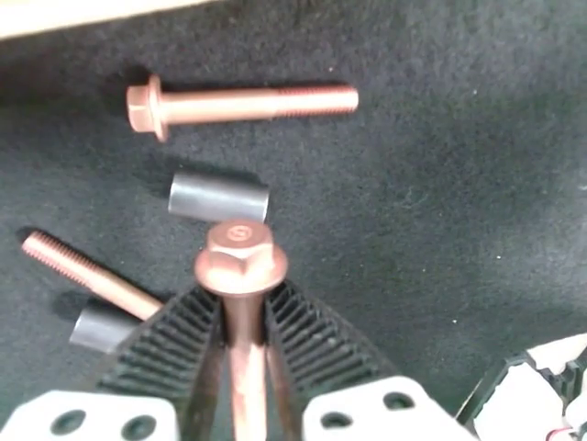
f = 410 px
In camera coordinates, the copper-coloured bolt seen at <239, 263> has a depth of ten centimetres.
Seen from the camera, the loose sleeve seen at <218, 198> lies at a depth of sixteen centimetres.
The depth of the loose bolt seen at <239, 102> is fourteen centimetres.
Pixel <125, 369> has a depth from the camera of eight centimetres.
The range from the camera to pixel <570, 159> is sixteen centimetres.
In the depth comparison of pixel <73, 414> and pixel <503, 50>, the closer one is pixel <73, 414>.
